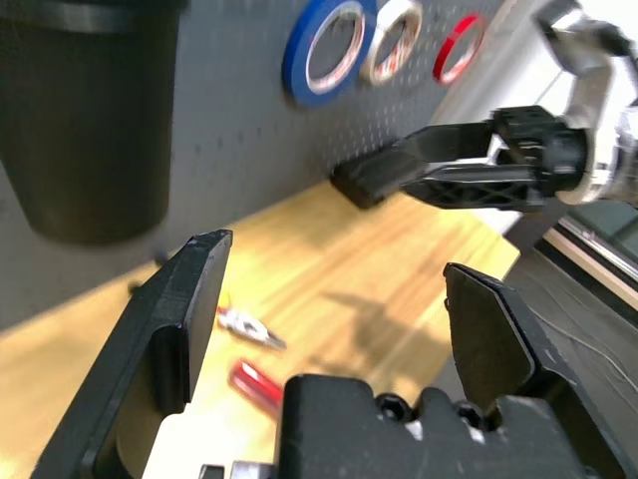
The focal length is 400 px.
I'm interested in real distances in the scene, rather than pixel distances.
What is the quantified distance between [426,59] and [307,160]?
238 millimetres

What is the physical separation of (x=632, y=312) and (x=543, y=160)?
1.876 m

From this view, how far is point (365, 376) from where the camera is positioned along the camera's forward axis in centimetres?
40.4

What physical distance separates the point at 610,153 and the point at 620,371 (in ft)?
5.355

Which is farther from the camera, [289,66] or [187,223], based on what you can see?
[187,223]

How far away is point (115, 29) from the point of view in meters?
0.116

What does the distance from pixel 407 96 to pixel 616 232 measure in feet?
5.771

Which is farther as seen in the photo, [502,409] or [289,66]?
[289,66]

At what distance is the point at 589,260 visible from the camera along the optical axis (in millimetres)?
1734

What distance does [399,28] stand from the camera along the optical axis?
44.0 cm

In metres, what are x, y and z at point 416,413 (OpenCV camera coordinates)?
(0.015, 0.027, 0.061)

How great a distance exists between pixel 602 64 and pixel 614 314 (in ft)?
6.045

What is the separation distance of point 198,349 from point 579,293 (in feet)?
6.555

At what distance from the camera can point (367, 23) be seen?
1.223 feet

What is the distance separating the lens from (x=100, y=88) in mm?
126

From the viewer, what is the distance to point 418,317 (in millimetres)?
481

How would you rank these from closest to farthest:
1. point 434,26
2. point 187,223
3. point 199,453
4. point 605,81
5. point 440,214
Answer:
point 605,81 → point 199,453 → point 187,223 → point 434,26 → point 440,214

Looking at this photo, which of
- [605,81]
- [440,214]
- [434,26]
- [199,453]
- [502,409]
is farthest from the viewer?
[440,214]

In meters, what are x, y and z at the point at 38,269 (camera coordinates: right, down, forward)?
(-0.214, 0.022, 0.301)

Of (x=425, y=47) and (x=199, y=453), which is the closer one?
(x=199, y=453)

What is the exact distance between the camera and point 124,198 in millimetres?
161

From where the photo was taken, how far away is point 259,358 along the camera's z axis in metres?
0.381

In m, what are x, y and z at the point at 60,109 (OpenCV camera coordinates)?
(-0.084, -0.043, 0.128)
